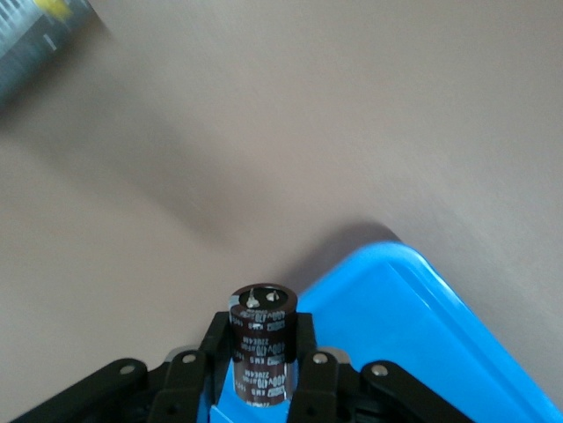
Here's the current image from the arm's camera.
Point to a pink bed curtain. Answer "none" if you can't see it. none
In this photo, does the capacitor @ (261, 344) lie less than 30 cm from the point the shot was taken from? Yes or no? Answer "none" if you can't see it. yes
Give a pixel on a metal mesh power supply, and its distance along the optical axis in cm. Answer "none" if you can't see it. none
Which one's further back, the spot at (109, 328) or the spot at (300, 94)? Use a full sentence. Of the spot at (109, 328) and the spot at (300, 94), the camera is farther from the spot at (109, 328).
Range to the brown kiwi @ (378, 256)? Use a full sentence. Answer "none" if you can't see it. none
